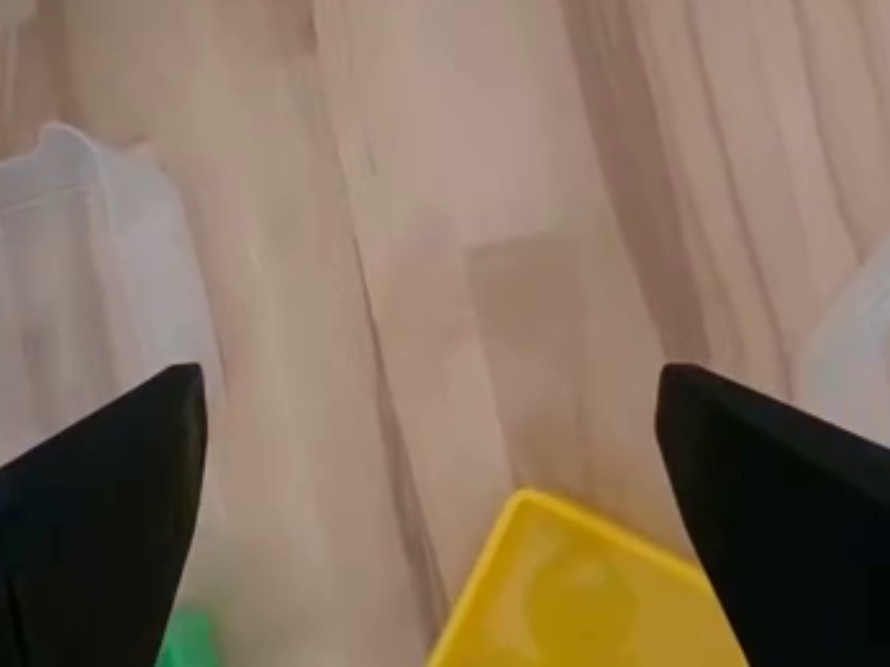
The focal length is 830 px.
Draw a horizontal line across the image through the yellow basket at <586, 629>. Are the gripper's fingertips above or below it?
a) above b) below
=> a
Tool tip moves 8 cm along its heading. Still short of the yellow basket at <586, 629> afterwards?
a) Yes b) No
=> a
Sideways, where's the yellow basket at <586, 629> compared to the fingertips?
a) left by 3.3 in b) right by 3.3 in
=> b
